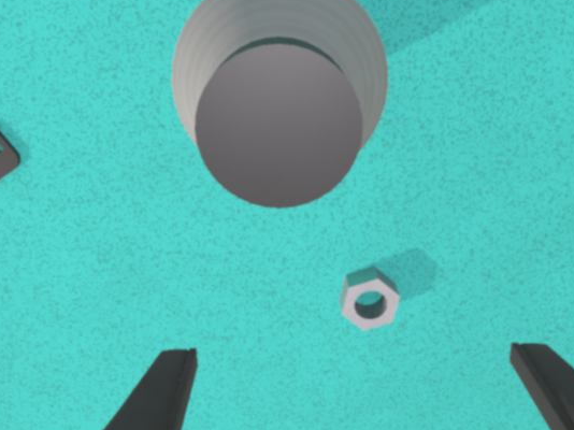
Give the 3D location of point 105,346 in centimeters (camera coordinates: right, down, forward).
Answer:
(-9.5, 6.9, 30.5)

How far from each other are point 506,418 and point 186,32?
0.287 metres

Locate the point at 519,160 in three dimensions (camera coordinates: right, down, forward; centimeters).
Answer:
(10.9, -2.5, 26.6)

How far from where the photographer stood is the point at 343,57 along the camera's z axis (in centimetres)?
12.0

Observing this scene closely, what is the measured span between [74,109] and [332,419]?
0.213 metres

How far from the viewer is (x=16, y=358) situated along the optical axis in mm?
307

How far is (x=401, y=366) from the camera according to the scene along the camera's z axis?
31.1cm

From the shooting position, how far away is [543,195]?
0.273 meters

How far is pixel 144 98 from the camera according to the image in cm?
25.4

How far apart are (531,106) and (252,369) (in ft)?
0.632

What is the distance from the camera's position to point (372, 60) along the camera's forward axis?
0.134 m

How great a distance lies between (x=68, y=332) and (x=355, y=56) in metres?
0.238

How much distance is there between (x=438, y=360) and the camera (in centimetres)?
31.0

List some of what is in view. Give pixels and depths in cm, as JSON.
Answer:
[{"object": "bottle", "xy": [280, 87], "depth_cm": 9.9}, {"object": "nut", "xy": [373, 310], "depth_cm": 29.0}]

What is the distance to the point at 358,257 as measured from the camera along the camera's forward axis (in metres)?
0.286
